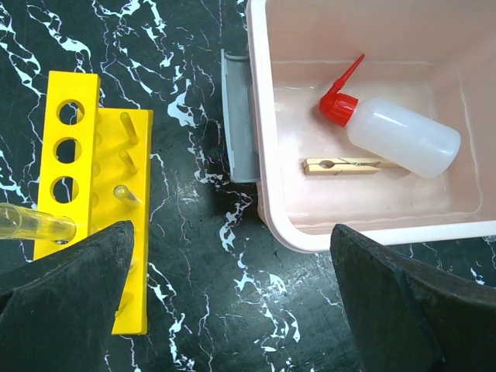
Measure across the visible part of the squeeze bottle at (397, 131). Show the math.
True size ≈ 15.0 cm
Edges: (336, 81), (444, 170)
Size in the image = √((444 − 336)² + (170 − 81)²) = 140 px
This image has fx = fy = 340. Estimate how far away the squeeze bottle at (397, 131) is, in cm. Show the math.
Distance from the camera = focal length × true size / size in the image = 340 × 15.0 / 140 = 36.4 cm
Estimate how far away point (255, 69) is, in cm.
24.5
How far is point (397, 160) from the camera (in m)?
0.369
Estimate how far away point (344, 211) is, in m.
0.389
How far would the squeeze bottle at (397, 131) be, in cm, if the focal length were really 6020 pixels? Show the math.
Distance from the camera = focal length × true size / size in the image = 6020 × 15.0 / 140 = 645.0 cm
